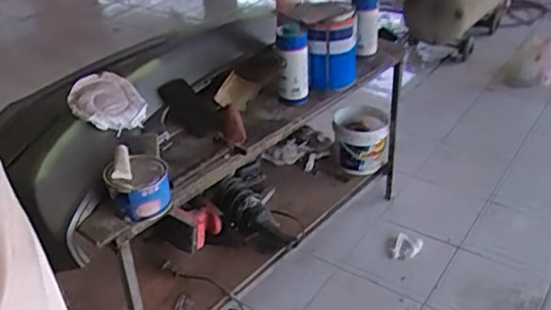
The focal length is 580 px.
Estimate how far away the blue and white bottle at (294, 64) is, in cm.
159.4
